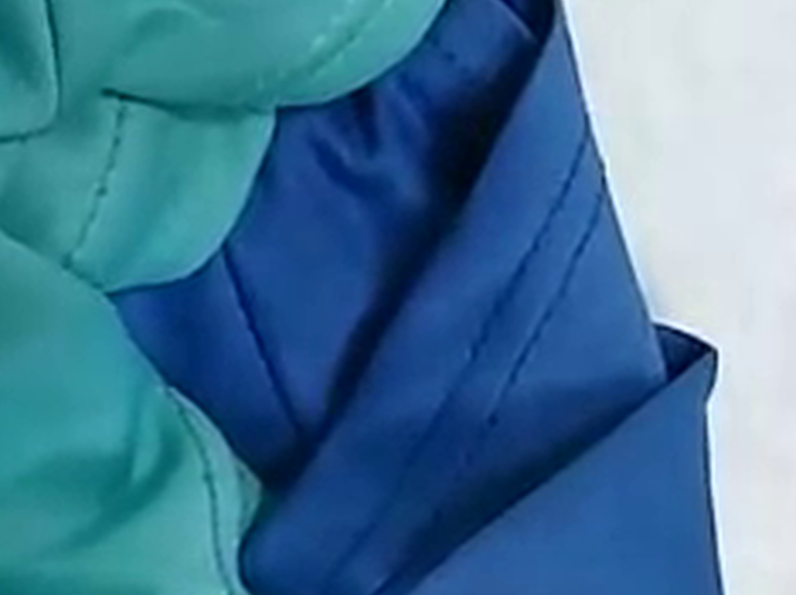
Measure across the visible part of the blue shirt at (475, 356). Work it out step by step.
Actual size ≈ 5.5 cm
Edge pixels: (246, 457), (639, 285)
Apparent size = √((639 − 246)² + (457 − 285)²) = 429 px
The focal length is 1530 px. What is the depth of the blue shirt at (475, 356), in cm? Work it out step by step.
Depth = focal length × actual size ÷ apparent size = 1530 × 5.5 ÷ 429 = 19.6 cm
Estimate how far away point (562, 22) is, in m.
0.193
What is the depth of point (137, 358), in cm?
18.6
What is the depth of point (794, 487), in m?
0.219
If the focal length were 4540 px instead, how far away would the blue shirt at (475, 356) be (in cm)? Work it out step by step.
Depth = focal length × actual size ÷ apparent size = 4540 × 5.5 ÷ 429 = 58.2 cm
